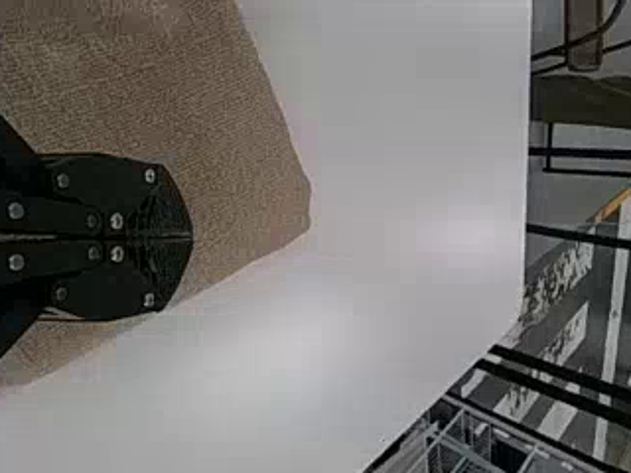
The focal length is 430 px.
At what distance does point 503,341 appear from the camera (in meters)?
2.71

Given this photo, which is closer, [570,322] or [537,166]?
[537,166]

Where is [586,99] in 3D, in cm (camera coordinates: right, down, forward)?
(108.1, -54.7, 164.2)

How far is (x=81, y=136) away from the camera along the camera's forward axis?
0.701 feet

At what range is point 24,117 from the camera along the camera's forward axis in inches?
7.94

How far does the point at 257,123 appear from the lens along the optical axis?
27.1 cm

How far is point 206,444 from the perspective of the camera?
1.019 ft

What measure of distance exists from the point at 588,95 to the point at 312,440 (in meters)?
1.82

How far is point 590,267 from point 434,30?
4134 mm

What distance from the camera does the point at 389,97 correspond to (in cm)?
38.1

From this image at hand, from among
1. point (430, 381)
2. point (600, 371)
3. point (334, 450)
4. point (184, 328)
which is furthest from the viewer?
point (600, 371)

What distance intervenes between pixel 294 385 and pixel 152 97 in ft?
0.81

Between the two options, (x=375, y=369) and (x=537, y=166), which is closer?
(x=375, y=369)

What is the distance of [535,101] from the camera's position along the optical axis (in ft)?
6.05

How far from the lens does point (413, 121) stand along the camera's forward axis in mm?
408

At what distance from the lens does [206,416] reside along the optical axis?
1.006 feet

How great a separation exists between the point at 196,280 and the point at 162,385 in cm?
7.3

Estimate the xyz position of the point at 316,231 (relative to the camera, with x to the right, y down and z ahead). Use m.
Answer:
(0.001, -0.004, 0.348)

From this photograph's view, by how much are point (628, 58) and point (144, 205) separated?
13.846 ft

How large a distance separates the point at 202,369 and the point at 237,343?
0.03 meters

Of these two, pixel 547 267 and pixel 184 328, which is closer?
pixel 184 328

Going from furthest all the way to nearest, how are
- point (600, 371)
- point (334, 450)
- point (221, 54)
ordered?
1. point (600, 371)
2. point (334, 450)
3. point (221, 54)

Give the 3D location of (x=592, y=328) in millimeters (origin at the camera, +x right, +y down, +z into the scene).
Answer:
(2771, 919, 4128)
